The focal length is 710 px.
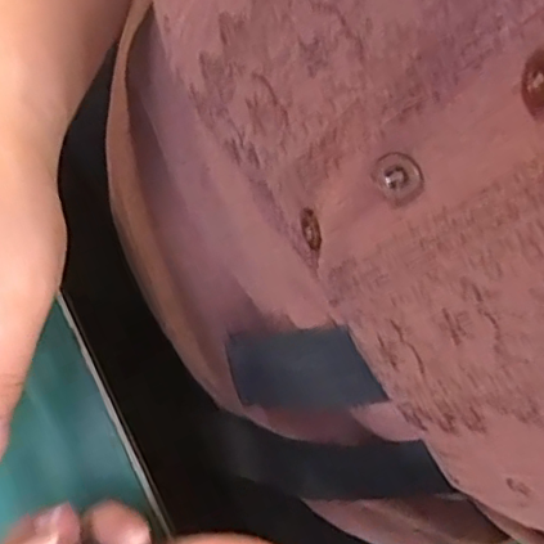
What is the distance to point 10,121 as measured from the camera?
0.708 feet

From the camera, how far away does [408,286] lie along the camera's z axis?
0.203 meters

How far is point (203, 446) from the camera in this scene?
1.219 ft

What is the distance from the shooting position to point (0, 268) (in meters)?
0.198

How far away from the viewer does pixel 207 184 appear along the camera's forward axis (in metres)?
0.292

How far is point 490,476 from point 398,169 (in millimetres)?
96

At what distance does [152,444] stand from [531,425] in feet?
0.753

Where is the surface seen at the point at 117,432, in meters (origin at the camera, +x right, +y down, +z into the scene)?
(-0.064, 0.066, 0.289)

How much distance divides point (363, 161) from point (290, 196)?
0.033 m

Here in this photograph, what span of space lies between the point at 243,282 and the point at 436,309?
125mm

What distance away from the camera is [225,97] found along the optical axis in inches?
9.06

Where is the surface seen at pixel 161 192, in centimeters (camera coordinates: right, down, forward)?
(-5.3, -3.8, 33.4)

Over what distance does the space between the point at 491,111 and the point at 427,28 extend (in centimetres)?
2.6

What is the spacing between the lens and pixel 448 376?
0.675 ft

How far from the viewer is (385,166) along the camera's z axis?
0.199 metres

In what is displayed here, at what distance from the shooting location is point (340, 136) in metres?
0.200

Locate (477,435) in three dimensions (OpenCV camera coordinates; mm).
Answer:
(57, 46, 209)
